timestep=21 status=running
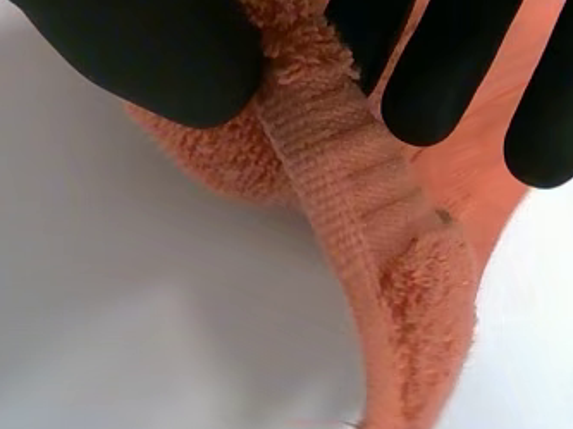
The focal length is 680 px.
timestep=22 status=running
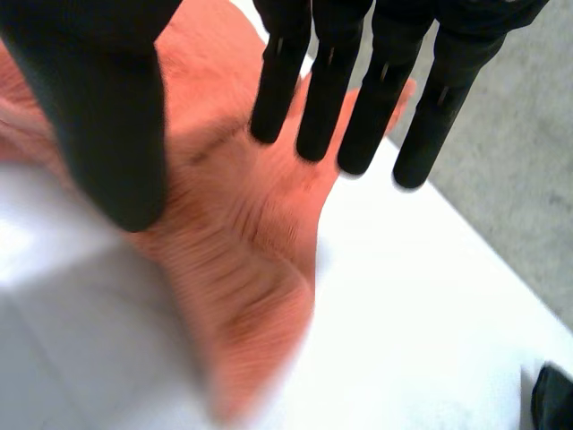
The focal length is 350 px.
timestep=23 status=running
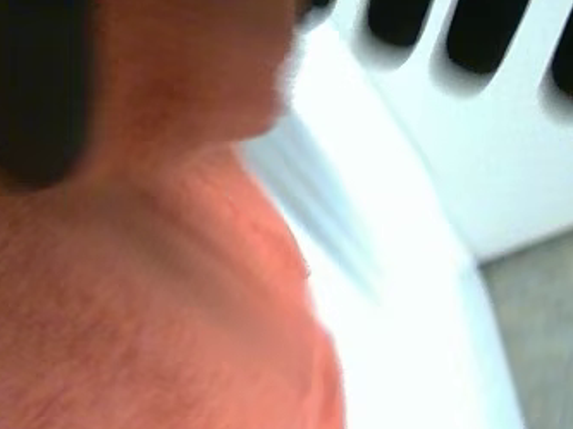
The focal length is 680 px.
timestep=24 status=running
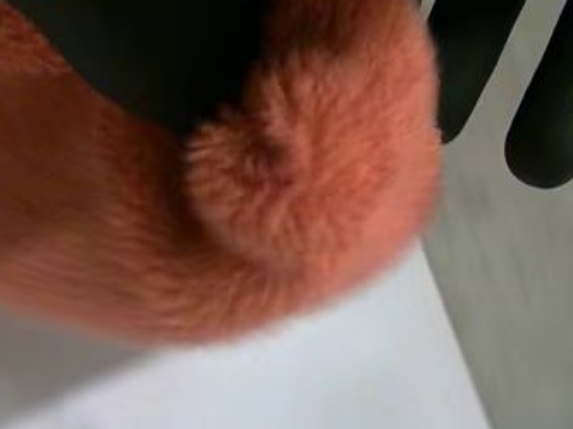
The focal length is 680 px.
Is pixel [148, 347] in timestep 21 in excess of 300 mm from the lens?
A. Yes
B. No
B
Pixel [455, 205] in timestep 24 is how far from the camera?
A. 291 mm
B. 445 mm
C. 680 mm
C
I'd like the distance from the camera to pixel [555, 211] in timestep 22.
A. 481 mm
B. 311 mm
A
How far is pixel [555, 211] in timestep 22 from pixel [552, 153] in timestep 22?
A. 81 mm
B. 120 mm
A
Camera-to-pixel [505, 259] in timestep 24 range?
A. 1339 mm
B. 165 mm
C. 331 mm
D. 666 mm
D
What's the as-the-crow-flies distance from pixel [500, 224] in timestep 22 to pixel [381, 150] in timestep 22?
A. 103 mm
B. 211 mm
B
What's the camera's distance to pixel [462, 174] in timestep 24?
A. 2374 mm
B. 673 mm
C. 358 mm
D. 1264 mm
B
